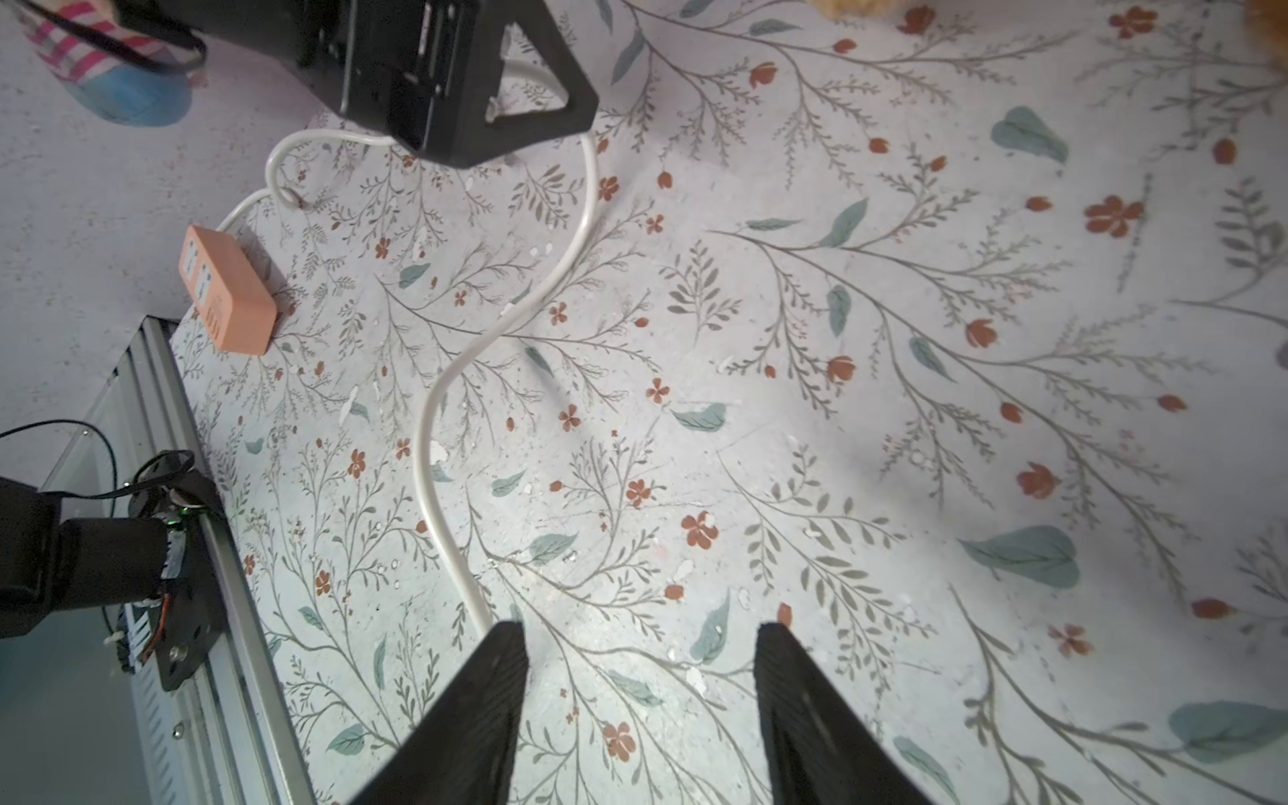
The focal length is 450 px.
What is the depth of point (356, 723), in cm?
27.4
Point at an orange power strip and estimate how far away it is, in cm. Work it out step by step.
Position in the image: (225, 289)
Opposite edges: (194, 308), (257, 273)
Apparent size = √((257 - 194)² + (308 - 273)²) = 72 px
True size ≈ 6.4 cm
Depth = focal length · true size / apparent size = 450 · 6.4 / 72 = 40.0 cm
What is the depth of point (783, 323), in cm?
21.9
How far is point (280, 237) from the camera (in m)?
0.448
